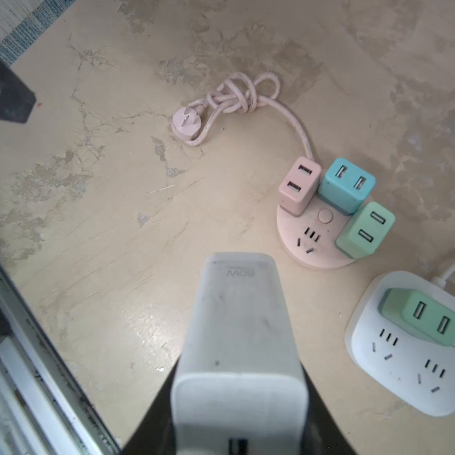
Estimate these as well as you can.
Please state which is bigger in real life, the white plug at column 186, row 117 or the white square socket block at column 427, row 372. -> The white square socket block
From the camera's view, compared with the white square socket block at column 427, row 372, is the white plug at column 186, row 117 right or left? -> Left
Keeping the green plug at column 409, row 308 where it is, which way must the white plug at column 186, row 117 be moved to reach it, right or left? -> Right
If the white plug at column 186, row 117 stays put, does the green plug at column 409, row 308 need a nudge closer to the camera or farther from the camera to meet it? -> Farther
From the white plug at column 186, row 117, which vertical direction in the image leads to the white square socket block at column 427, row 372? Say up or down. -> Down
